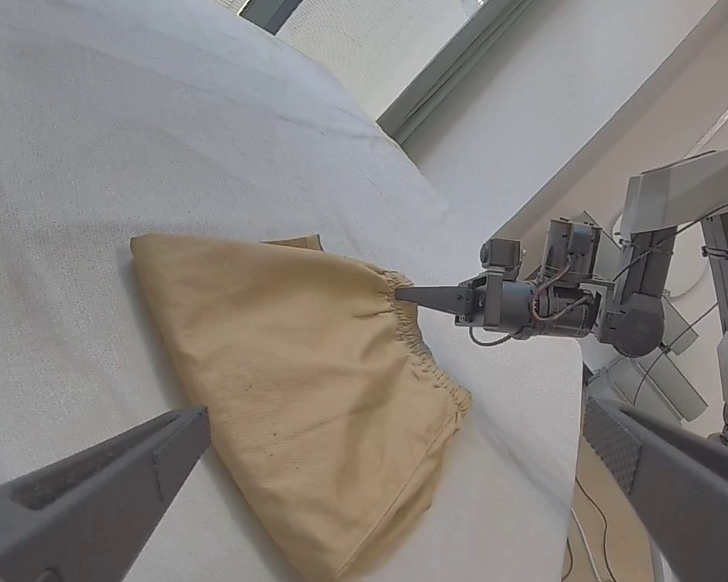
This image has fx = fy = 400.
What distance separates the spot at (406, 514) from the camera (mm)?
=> 288mm
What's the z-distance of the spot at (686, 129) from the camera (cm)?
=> 196.2cm
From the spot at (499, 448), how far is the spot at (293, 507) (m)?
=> 0.317m
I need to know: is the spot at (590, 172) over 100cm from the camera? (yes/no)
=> yes
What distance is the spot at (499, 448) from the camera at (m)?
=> 0.454m
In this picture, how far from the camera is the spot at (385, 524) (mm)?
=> 241mm
